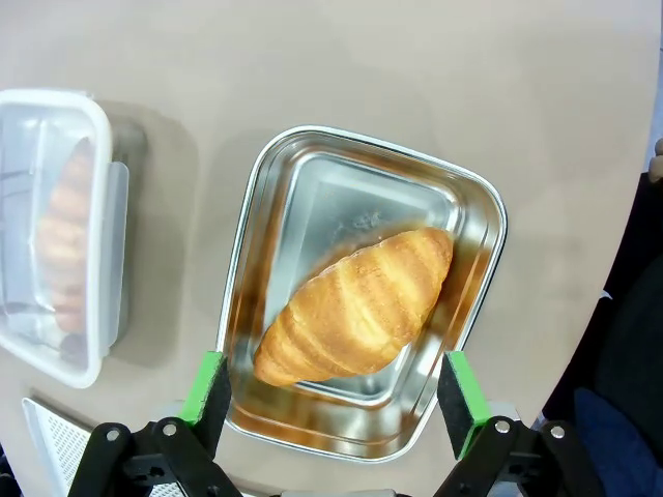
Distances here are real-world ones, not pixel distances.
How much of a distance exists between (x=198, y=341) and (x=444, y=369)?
0.194m

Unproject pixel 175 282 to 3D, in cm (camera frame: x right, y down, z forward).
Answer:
(-11.0, 1.8, 24.9)

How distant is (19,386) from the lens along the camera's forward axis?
0.296m

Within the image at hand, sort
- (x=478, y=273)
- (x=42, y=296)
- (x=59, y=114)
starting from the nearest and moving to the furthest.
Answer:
(x=478, y=273) → (x=59, y=114) → (x=42, y=296)

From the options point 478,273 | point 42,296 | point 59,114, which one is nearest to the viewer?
point 478,273

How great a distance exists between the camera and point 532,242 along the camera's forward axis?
0.744 ft

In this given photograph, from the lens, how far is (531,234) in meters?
0.226

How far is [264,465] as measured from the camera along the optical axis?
0.953 ft

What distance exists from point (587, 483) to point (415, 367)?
0.166m

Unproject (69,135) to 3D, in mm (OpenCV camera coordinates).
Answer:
(-194, -89, 219)

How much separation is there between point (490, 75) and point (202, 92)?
0.182m

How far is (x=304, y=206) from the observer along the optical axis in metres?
0.228

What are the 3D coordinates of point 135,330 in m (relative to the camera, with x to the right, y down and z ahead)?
(-0.154, 0.058, 0.262)

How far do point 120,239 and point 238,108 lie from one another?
0.109 meters

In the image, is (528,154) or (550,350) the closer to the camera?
(528,154)

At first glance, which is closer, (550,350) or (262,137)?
(262,137)

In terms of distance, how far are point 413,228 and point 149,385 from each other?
0.243m

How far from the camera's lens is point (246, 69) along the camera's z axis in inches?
8.26

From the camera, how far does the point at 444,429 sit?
0.887 feet

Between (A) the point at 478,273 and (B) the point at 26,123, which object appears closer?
(A) the point at 478,273

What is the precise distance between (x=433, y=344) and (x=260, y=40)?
21.4 cm

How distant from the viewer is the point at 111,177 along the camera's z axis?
6.87 inches

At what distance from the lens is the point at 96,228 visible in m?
0.176
